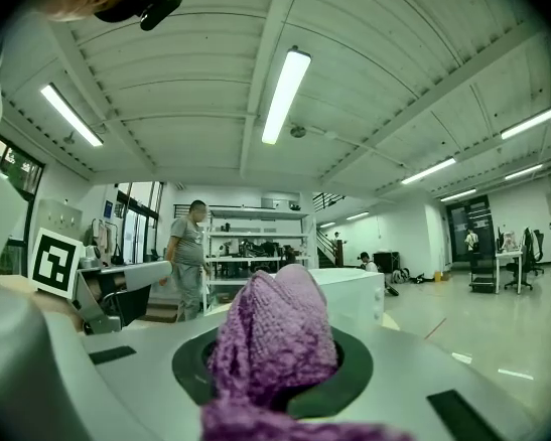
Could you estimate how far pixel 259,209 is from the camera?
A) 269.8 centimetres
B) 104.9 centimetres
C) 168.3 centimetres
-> A
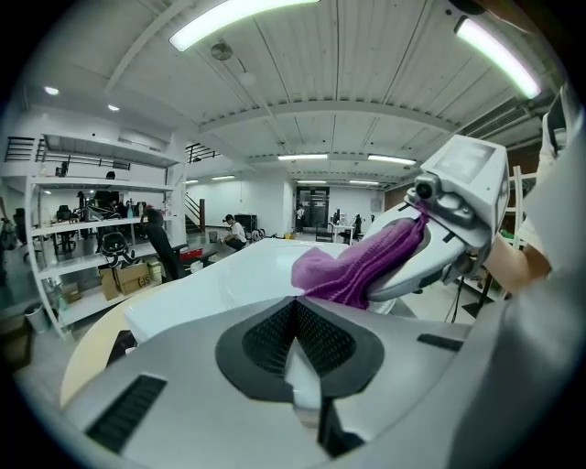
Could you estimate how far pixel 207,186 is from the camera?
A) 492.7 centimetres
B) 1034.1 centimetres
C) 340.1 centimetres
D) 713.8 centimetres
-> A
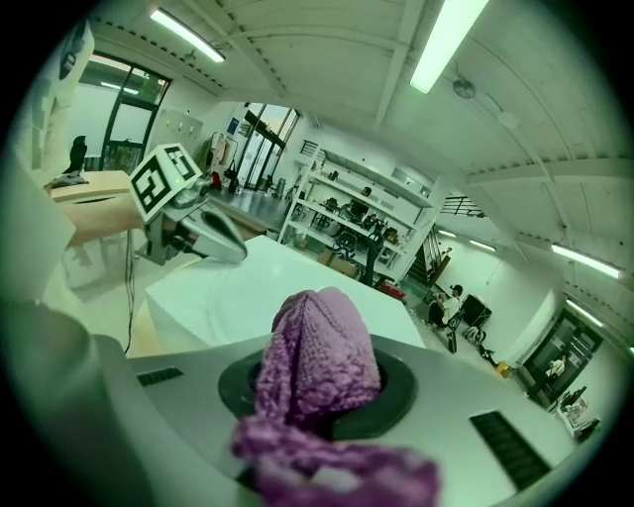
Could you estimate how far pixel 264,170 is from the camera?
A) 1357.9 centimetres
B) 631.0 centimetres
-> B
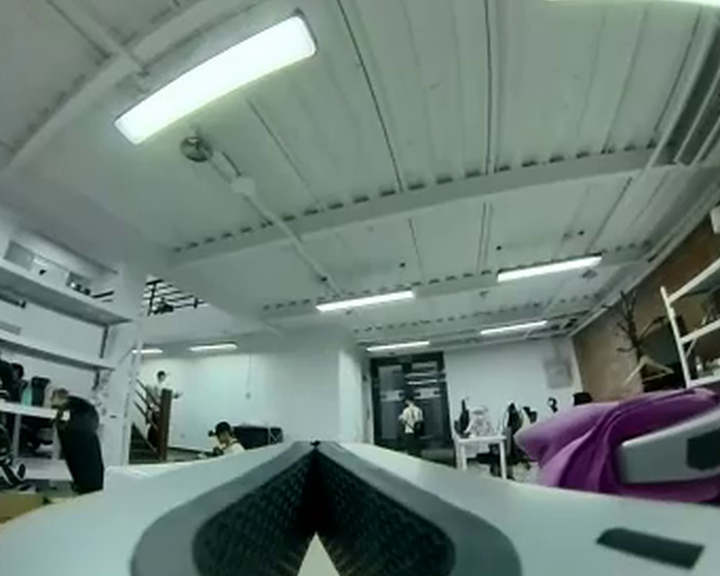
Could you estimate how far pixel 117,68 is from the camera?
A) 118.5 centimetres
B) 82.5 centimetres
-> A
